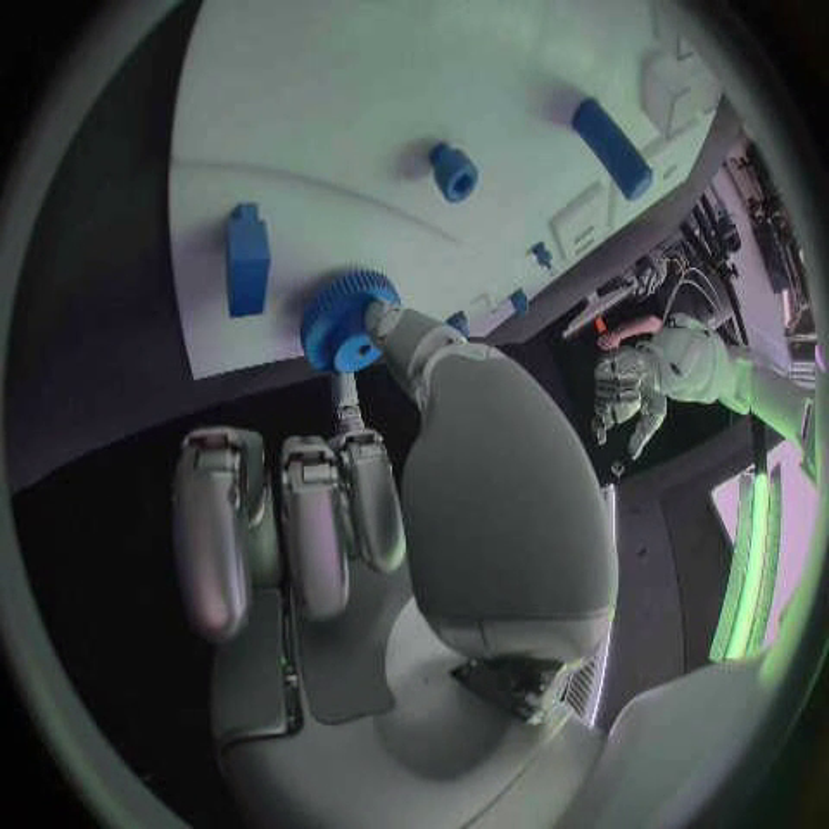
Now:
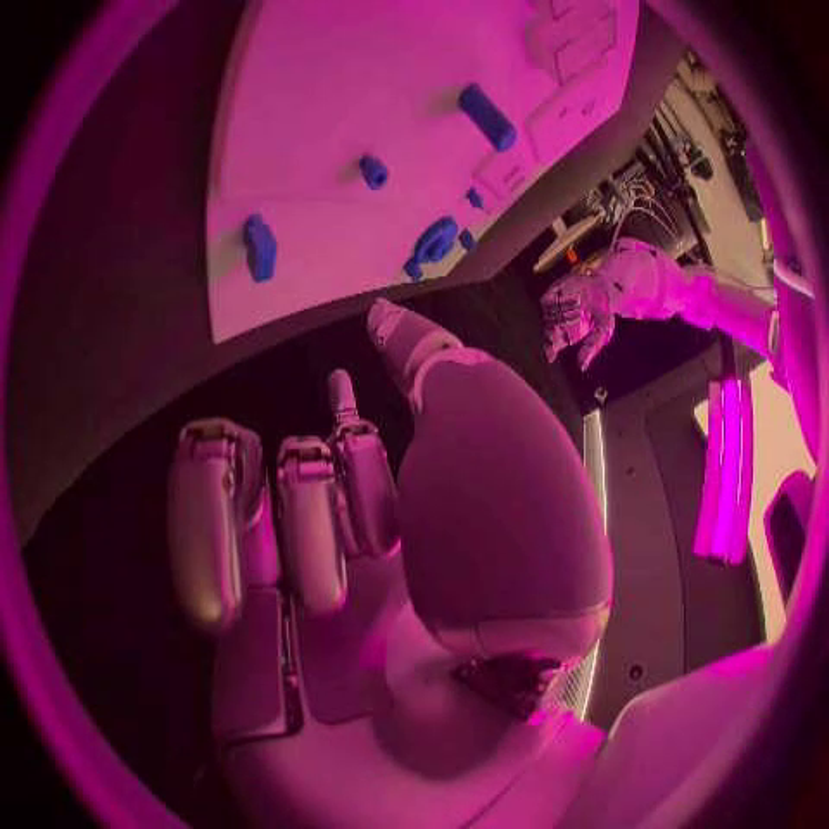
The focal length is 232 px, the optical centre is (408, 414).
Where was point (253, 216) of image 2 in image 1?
[243, 206]
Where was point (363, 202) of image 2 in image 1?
[420, 223]
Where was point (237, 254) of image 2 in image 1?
[213, 268]
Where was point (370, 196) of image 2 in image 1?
[435, 213]
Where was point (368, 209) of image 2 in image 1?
[424, 238]
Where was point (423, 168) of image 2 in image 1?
[506, 198]
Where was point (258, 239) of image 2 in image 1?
[241, 245]
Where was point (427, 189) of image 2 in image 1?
[500, 229]
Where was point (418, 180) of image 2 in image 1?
[495, 214]
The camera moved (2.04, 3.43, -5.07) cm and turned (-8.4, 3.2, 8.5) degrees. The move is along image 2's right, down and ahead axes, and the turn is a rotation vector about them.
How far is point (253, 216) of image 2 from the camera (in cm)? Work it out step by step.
Match in image 1: (243, 206)
Lens distortion: too large to triangulate
Estimated depth ≈ 9.1 cm
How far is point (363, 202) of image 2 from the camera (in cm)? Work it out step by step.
Match in image 1: (420, 223)
Lens distortion: too large to triangulate
Estimated depth ≈ 13.4 cm
